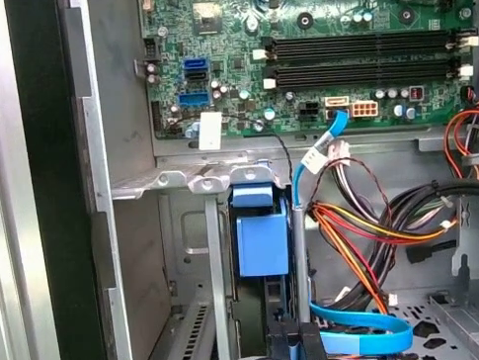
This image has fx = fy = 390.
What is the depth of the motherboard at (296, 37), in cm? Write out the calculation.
Actual span ≈ 23.7 cm
Edges: (144, 42), (474, 33)
Apparent span = √((474 − 144)² + (42 − 33)²) = 330 px
Distance = focal length × actual span / apparent span = 390 × 23.7 / 330 = 28.0 cm
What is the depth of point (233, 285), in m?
0.174
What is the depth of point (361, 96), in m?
0.294
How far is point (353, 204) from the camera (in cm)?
28.9
